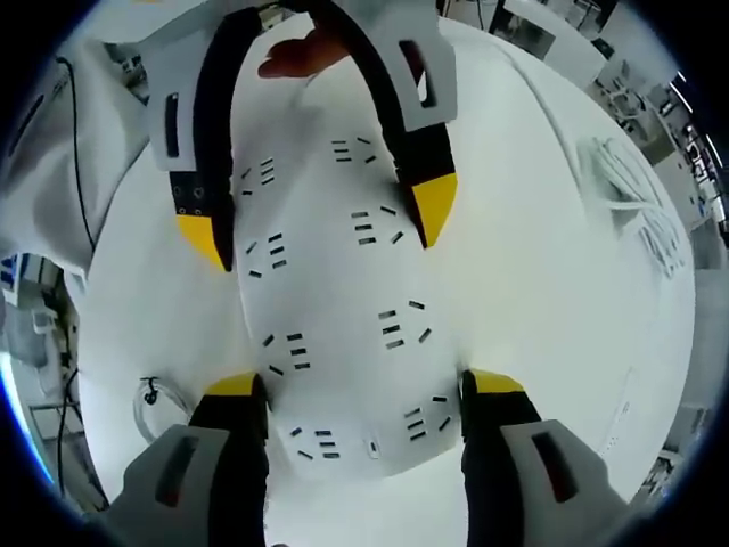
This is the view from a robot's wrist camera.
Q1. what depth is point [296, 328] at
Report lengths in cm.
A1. approximately 9.9cm

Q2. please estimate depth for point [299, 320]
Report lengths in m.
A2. approximately 0.100m

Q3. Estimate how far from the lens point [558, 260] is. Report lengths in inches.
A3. approximately 5.1in

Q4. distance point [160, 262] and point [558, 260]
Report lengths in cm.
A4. approximately 28.8cm

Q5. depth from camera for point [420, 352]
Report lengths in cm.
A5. approximately 9.8cm

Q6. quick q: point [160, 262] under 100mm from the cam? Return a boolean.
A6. false

